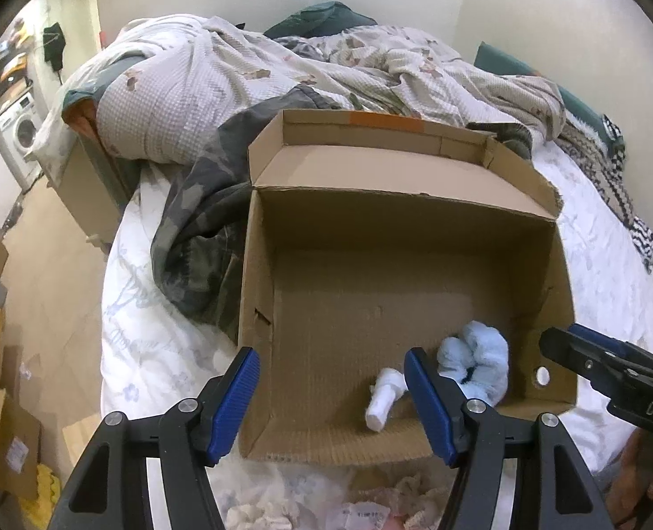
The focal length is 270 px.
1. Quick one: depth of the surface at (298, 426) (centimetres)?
21.5cm
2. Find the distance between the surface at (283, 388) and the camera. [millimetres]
233mm
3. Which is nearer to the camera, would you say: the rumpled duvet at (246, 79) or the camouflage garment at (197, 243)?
the camouflage garment
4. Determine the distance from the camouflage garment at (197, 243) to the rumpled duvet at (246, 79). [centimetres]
32.6cm
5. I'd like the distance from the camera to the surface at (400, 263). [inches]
11.1in
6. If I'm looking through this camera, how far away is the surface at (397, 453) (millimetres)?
141mm
